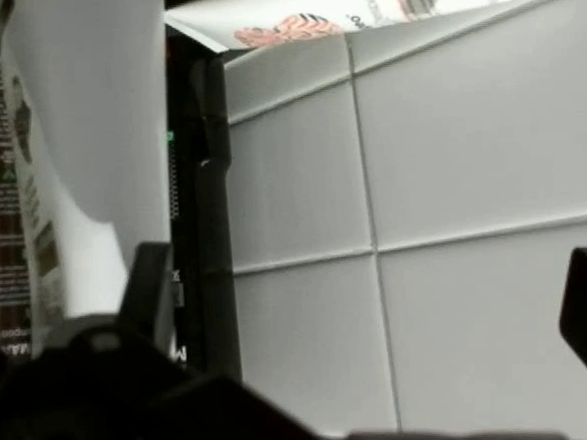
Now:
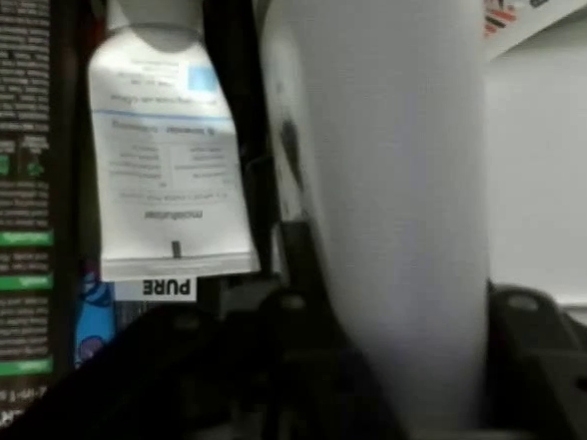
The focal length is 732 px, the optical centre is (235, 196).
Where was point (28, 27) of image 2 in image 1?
hidden
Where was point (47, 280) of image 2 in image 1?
hidden
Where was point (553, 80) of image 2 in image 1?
[406, 93]
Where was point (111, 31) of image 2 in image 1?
hidden
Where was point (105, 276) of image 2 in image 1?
hidden
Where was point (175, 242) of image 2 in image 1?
hidden
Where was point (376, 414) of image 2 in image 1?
on the gripper
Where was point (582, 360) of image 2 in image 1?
on the gripper
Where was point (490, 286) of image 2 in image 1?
on the gripper
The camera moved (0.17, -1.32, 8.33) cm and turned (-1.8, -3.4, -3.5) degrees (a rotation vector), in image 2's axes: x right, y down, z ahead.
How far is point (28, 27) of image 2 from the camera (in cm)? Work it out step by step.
In image 1: hidden, so can't triangulate
Depth by eye ≈ 19.4 cm
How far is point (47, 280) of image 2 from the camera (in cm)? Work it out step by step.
In image 1: hidden, so can't triangulate
Depth by eye ≈ 18.6 cm
